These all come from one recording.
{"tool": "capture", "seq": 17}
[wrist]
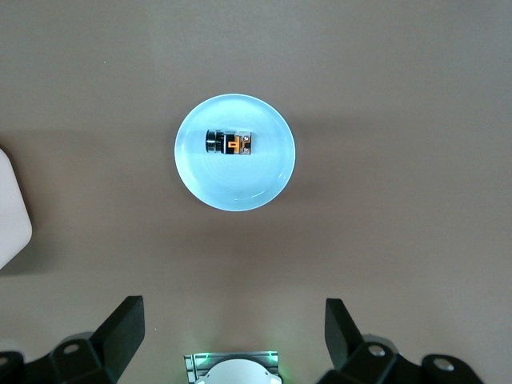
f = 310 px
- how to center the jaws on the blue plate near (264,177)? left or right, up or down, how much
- 2.5 centimetres right / 4.6 centimetres up.
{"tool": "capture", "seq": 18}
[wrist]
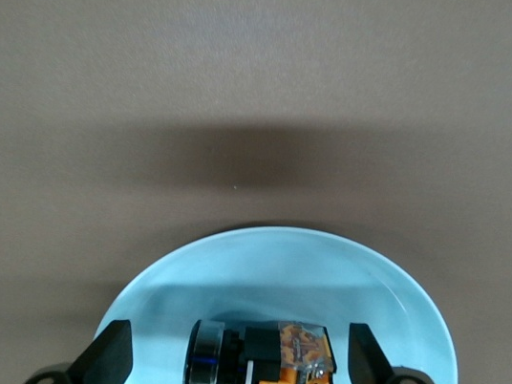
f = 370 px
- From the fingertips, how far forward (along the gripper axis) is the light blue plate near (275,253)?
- 1.9 centimetres.
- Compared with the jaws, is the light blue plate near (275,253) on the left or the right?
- Right.
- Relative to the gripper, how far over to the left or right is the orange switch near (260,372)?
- 0.8 centimetres right.
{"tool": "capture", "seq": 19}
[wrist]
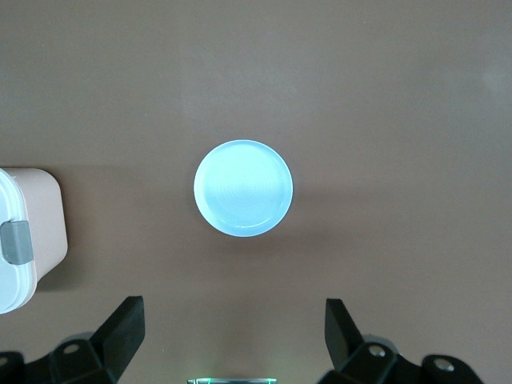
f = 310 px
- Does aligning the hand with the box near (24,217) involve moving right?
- No.
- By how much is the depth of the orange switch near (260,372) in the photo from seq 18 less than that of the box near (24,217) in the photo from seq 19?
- 29.8 centimetres.
